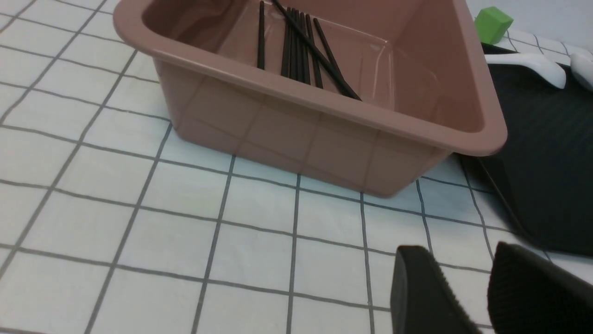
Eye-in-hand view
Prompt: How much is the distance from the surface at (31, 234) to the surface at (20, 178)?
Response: 3.7 cm.

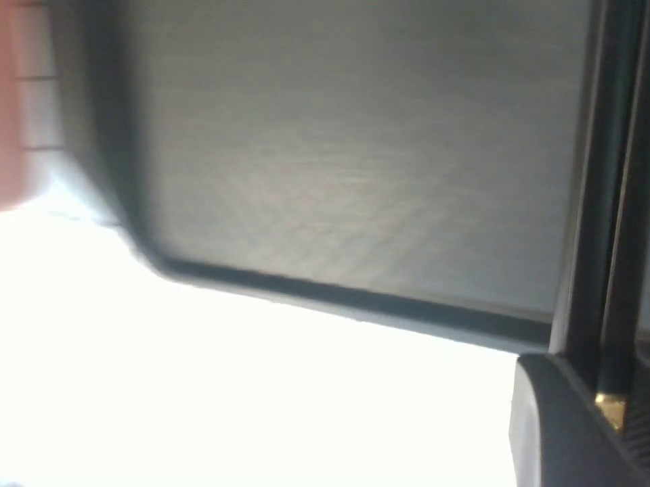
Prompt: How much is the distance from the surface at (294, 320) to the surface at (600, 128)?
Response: 22.5 cm.

